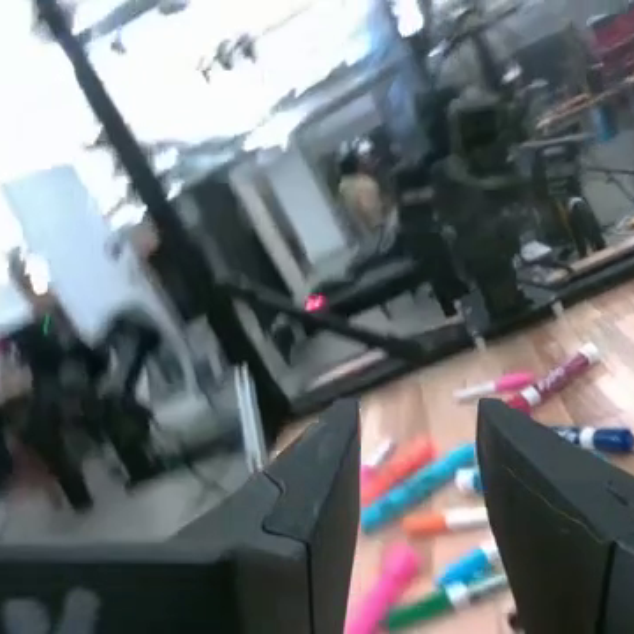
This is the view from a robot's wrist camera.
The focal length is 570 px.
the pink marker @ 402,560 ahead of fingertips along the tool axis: 22.5 cm.
